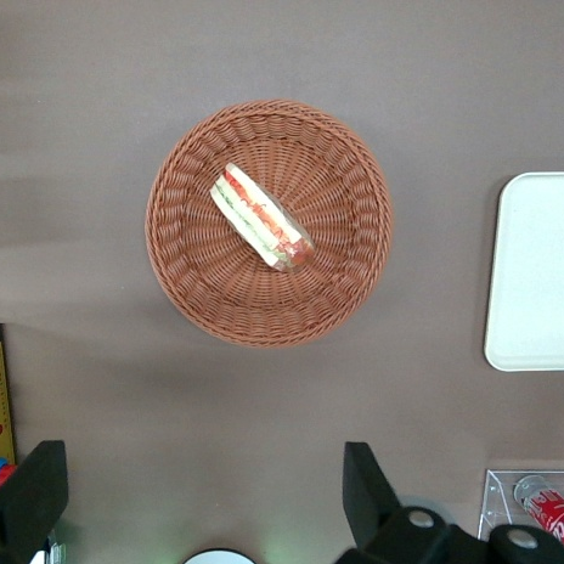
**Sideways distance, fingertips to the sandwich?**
For the sandwich: 3.5cm right.

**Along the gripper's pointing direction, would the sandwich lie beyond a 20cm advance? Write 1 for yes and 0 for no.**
1

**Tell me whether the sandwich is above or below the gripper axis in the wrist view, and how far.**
Jog 7.8cm up.

